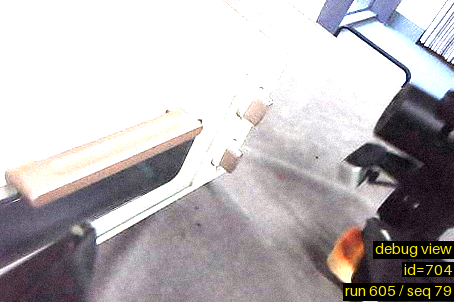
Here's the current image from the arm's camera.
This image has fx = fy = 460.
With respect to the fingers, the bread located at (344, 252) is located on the right.
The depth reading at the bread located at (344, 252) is five hundred eight millimetres.
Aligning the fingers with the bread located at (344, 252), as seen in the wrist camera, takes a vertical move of two hundred thirty-nine millimetres down.
